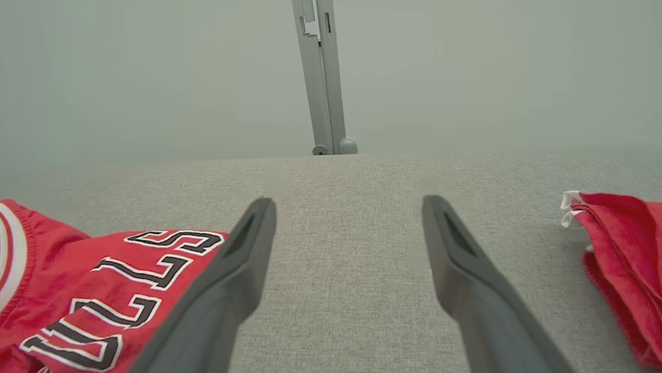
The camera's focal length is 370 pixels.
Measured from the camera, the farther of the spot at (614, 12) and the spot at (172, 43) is the spot at (172, 43).
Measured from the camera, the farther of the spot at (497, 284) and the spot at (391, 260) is the spot at (391, 260).
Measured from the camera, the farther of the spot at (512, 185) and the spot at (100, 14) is the spot at (100, 14).
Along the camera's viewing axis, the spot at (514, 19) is 0.636 meters out.
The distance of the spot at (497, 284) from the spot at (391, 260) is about 0.227 meters.
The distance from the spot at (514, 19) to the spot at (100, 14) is 0.786 meters.
